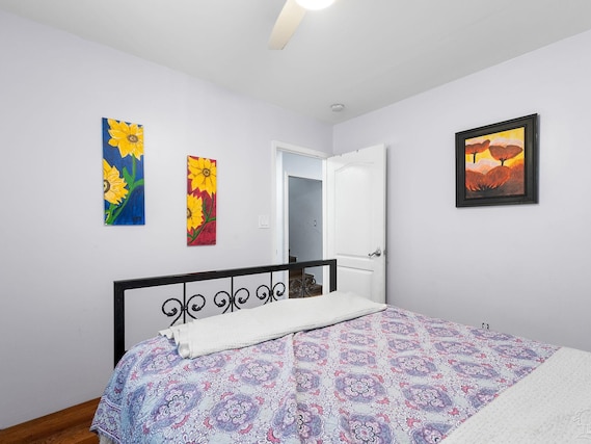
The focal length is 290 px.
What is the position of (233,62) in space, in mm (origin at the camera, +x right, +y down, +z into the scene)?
(-480, -1227, 2248)

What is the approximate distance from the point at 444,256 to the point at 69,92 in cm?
311

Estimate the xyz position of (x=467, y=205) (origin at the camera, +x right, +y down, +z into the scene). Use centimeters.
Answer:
(143, -14, 238)

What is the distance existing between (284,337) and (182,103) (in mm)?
2059

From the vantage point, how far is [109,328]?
2076 mm

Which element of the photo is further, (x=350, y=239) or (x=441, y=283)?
(x=350, y=239)

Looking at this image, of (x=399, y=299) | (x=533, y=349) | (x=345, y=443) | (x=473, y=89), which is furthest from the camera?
(x=399, y=299)

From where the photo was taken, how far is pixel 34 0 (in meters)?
1.65

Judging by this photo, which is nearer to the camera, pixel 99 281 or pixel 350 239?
pixel 99 281

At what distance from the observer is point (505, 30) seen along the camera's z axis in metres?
1.84

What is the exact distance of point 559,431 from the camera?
72 cm

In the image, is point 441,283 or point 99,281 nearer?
point 99,281

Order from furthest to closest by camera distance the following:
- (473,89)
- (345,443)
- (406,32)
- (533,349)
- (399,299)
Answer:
(399,299), (473,89), (406,32), (533,349), (345,443)

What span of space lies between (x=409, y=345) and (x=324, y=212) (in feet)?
7.49

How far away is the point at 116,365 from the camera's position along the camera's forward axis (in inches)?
50.0

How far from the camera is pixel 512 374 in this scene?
1023 mm

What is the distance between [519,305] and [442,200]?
3.25 ft

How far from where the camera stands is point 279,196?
3.83 metres

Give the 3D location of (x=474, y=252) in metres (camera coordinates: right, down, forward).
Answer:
(1.47, 0.25, 2.37)

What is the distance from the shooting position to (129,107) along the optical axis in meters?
2.17

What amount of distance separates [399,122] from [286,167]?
191 cm

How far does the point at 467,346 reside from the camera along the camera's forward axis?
1.26 m

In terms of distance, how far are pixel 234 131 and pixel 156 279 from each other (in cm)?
169
